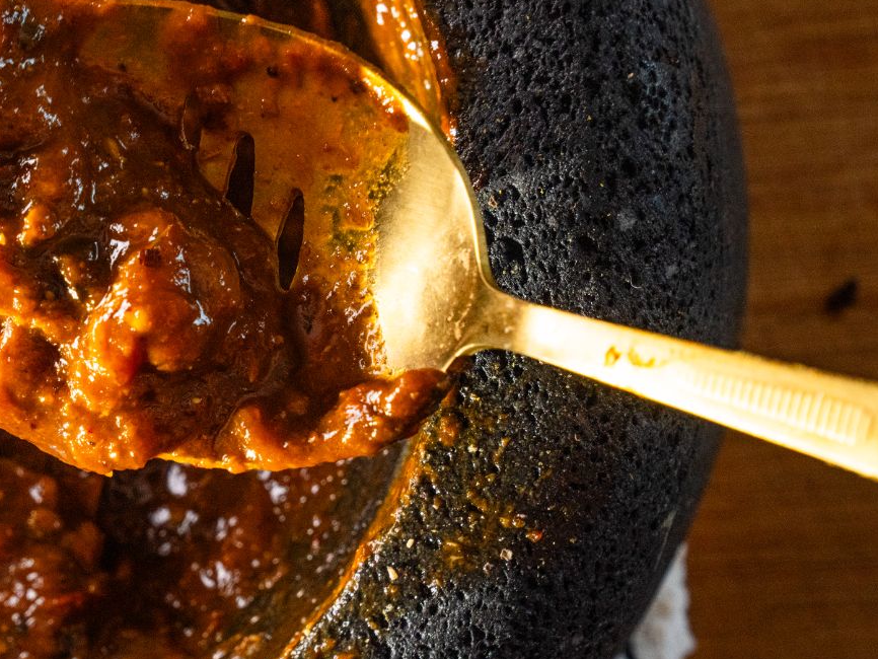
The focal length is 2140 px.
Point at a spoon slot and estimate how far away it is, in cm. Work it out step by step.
Location: (291, 240)
Edge pixels: (284, 289), (296, 188)
Apparent span = √((296 − 284)² + (289 − 188)²) = 102 px
Real span ≈ 1.3 cm
Distance = focal length × real span / apparent span = 2140 × 1.3 / 102 = 27.3 cm
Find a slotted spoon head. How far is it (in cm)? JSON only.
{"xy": [320, 172], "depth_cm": 27.1}
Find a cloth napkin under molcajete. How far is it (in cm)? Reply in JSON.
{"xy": [665, 633], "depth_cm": 33.8}
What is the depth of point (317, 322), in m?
0.272
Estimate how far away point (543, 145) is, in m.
0.260
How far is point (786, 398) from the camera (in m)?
0.224
